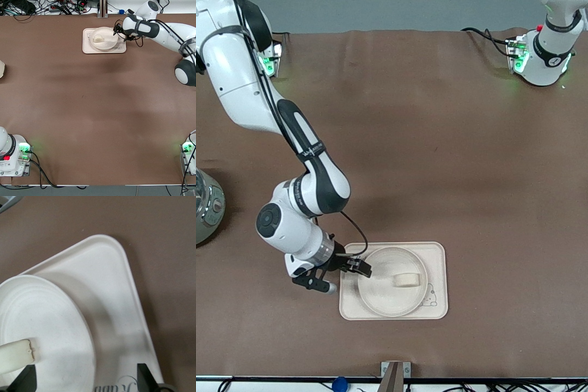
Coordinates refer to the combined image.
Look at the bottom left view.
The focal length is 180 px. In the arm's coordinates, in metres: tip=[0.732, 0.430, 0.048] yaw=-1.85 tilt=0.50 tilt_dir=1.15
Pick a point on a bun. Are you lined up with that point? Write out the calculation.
Bun: pixel (13, 356)
Going straight down, the gripper lands at: (106, 353)
Error right in the image ≈ -0.111 m
Error up in the image ≈ -0.009 m
Image right, in the arm's axes = (cos(yaw), sin(yaw)) = (cos(-1.85), sin(-1.85)) = (-0.276, -0.961)
Image up, in the arm's axes = (-sin(yaw), cos(yaw)) = (0.961, -0.276)
Move = error right × image right + error up × image up = -0.111 × (-0.276, -0.961) + (-0.009) × (0.961, -0.276) = (0.022, 0.109) m
Target = tip + move = (0.732, 0.430) + (0.022, 0.109) = (0.754, 0.539) m
Length of the move = √(0.022² + 0.109²) = 0.111 m
Lined up (within 0.02 m)? 0.111 ≥ 0.02, so no
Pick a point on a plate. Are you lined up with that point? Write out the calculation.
Plate: pixel (42, 316)
Going straight down, the gripper lands at: (106, 353)
Error right in the image ≈ -0.085 m
Error up in the image ≈ 0.040 m
Image right, in the arm's axes = (cos(yaw), sin(yaw)) = (cos(-1.85), sin(-1.85)) = (-0.276, -0.961)
Image up, in the arm's axes = (-sin(yaw), cos(yaw)) = (0.961, -0.276)
Move = error right × image right + error up × image up = -0.085 × (-0.276, -0.961) + 0.040 × (0.961, -0.276) = (0.062, 0.071) m
Target = tip + move = (0.732, 0.430) + (0.062, 0.071) = (0.794, 0.501) m
Length of the move = √(0.062² + 0.071²) = 0.094 m
Lined up (within 0.02 m)? 0.094 ≥ 0.02, so no
